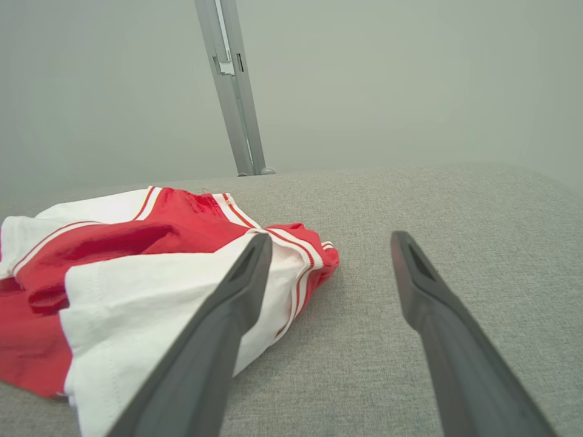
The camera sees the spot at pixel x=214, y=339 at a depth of 7 cm.
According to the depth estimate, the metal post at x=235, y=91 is 68 cm from the camera.
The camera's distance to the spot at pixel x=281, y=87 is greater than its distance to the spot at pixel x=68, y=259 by 44 cm.
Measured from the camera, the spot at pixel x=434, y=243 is 26 cm away.
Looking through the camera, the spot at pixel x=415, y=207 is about 32 cm away.
